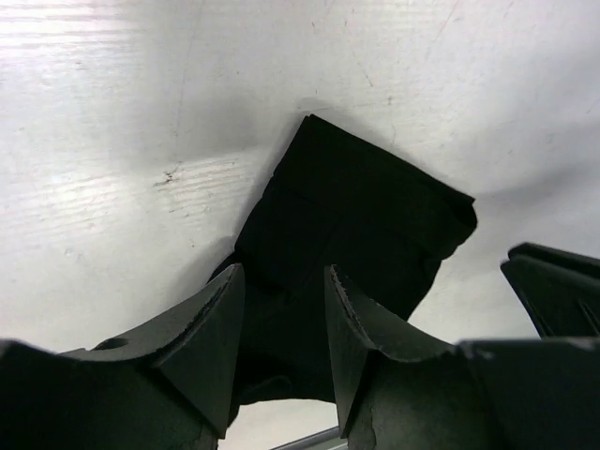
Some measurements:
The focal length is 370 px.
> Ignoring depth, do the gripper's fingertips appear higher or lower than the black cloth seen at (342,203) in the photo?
Lower
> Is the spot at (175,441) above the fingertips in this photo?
No
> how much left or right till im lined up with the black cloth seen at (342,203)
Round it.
3cm to the right
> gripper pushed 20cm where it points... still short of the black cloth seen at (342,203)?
No
